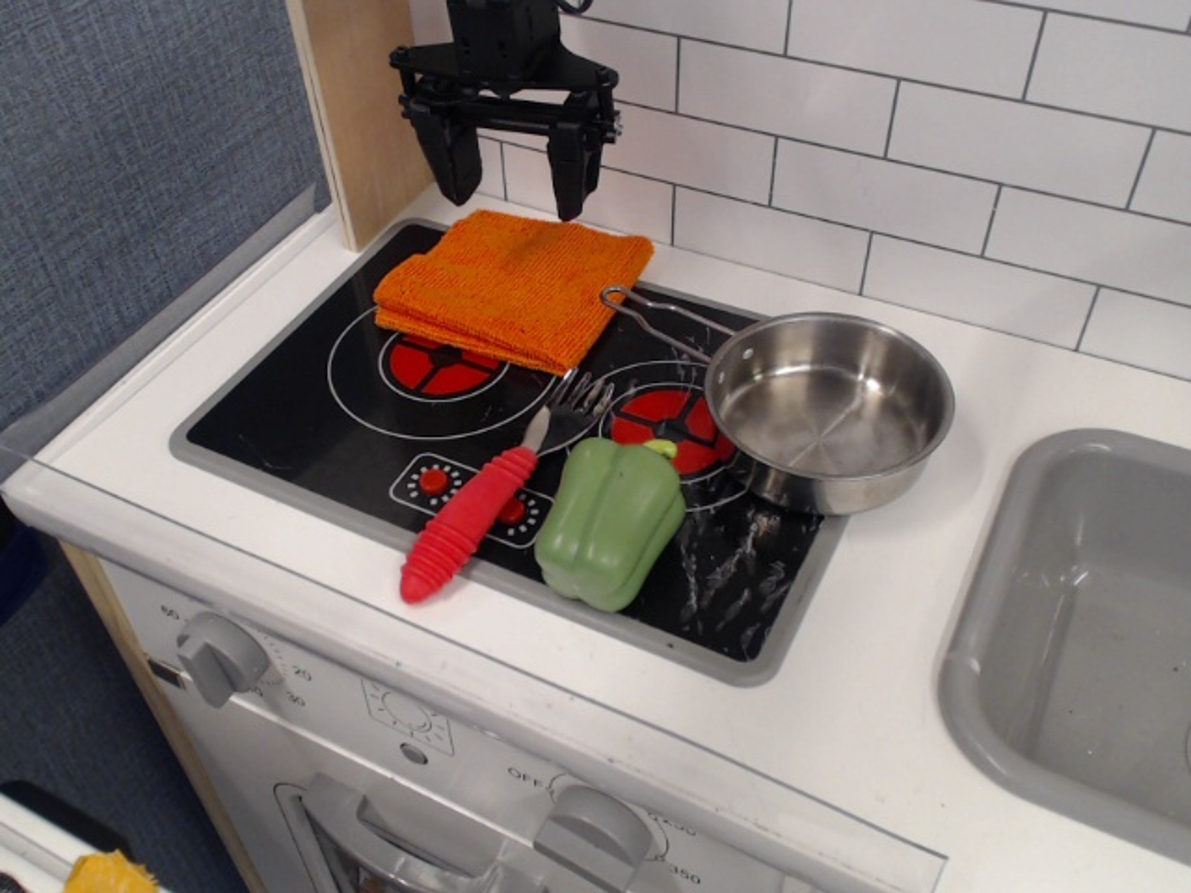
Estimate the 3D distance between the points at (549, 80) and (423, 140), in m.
0.071
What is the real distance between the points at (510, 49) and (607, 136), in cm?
5.4
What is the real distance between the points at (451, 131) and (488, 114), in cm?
2.3
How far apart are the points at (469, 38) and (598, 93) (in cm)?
5.7
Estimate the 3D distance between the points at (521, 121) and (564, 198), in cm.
3.7
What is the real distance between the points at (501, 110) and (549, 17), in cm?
4.4
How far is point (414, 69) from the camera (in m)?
0.488
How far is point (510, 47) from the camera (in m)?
0.458
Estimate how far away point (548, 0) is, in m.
0.477
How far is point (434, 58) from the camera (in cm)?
48.9
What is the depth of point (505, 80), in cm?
47.0
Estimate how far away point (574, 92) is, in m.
0.466
